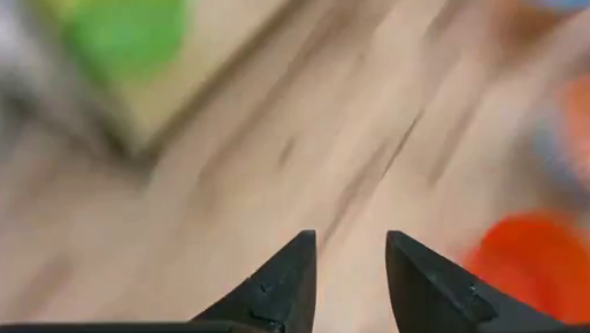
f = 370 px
When the surface at (x=48, y=272) and the surface at (x=261, y=275) are compared by distance to the camera, the closer is the surface at (x=261, y=275).
Measured point to point, the surface at (x=579, y=202) and the surface at (x=370, y=239) are 21.0 centimeters apart.
From the viewpoint of this photo, the surface at (x=194, y=226) is 29.9 centimeters away.
The surface at (x=507, y=309) has a depth from the camera of 5.9 centimeters.
In this image, the depth of the surface at (x=370, y=239) is roughly 30.5 centimeters.
